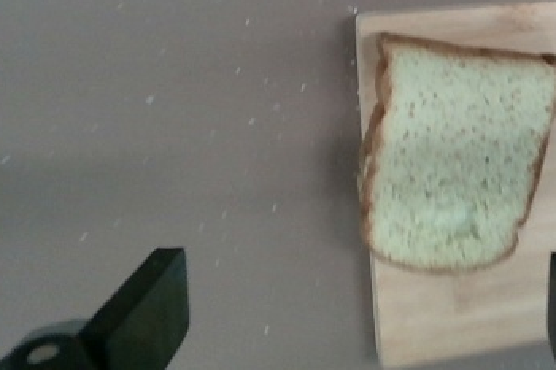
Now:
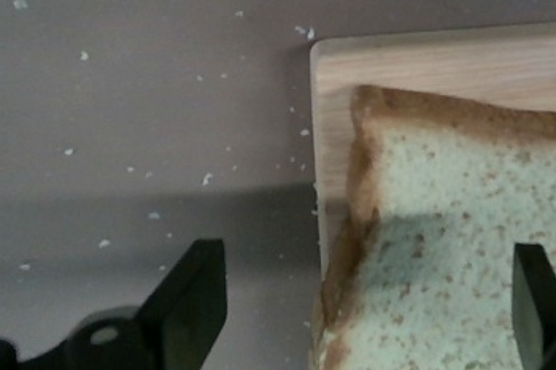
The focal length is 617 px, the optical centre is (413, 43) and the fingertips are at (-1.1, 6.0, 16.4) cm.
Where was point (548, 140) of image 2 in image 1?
[474, 56]
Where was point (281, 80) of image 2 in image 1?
[341, 35]
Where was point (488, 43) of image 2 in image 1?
[445, 12]
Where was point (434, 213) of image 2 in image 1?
[419, 93]
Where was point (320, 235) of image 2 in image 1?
[361, 118]
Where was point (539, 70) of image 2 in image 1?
[471, 25]
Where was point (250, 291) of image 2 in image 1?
[323, 150]
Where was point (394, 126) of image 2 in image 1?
[398, 47]
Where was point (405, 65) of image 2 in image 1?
[403, 23]
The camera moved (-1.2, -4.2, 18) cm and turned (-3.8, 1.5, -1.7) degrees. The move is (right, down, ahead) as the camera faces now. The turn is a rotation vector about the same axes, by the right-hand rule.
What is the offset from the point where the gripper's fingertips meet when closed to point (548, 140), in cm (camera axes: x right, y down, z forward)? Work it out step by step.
Same point in image 1: (474, 56)
Lens distortion: small
Corrected for the turn = (474, 56) rotated by (3.8, -1.5, 1.7) degrees = (458, 17)
Disparity in y = 17 − 140 = -123 px
Pixels from centre = 17 − 43 = -26 px
Depth = (focal length × move down − pixels from centre × move ahead) ÷ disparity = (617 × (-4.2) − (-26) × 18) ÷ (-123) = (-2591.4 − (-468)) ÷ (-123) = -2123.4 ÷ (-123) = 17.3 cm
Right of the camera = (x − centre x) × depth ÷ focal length = (548 − 413) × 17.3 ÷ 617 = 3.8 cm
Down from the camera = (y − centre y) × depth ÷ focal length = (140 − 43) × 17.3 ÷ 617 = 2.7 cm
Offset = (right, down, depth) − fingertips = (3.8, 2.7, 17.3) − (-1.1, 6.0, 16.4) = (4.9, -3.3, 0.9) cm
Is that point where the fingertips would close? no
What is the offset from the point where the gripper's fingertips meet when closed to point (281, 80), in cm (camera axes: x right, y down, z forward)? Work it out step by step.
Same point in image 1: (341, 35)
Lens distortion: small
Corrected for the turn = (341, 35) rotated by (3.8, -1.5, 1.7) degrees = (325, -9)
Disparity in y = -9 − 80 = -89 px
Pixels from centre = -9 − 43 = -52 px
Depth = (focal length × move down − pixels from centre × move ahead) ÷ disparity = (617 × (-4.2) − (-52) × 18) ÷ (-89) = (-2591.4 − (-936)) ÷ (-89) = -1655.4 ÷ (-89) = 18.6 cm
Right of the camera = (x − centre x) × depth ÷ focal length = (281 − 413) × 18.6 ÷ 617 = -4.0 cm
Down from the camera = (y − centre y) × depth ÷ focal length = (80 − 43) × 18.6 ÷ 617 = 1.1 cm
Offset = (right, down, depth) − fingertips = (-4.0, 1.1, 18.6) − (-1.1, 6.0, 16.4) = (-2.9, -4.9, 2.2) cm
Is that point where the fingertips would close? no
